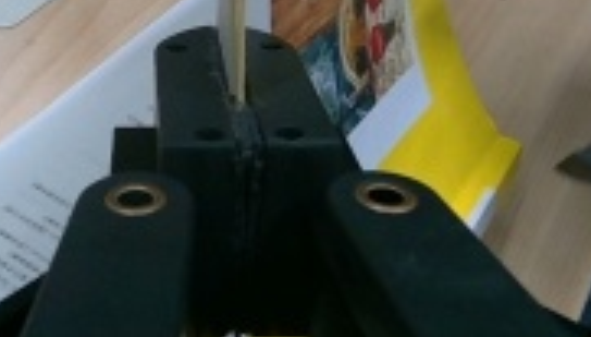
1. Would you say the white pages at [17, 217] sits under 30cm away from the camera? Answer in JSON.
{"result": true}
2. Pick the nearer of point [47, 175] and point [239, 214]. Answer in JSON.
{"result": "point [239, 214]"}
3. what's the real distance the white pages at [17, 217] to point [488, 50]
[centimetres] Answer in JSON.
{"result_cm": 23}
